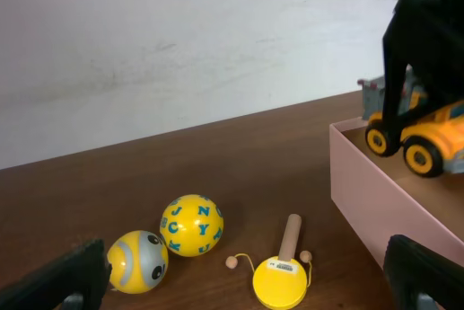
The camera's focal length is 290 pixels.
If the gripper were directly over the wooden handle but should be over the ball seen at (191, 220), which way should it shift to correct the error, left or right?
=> left
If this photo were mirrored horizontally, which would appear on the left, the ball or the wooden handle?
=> the wooden handle
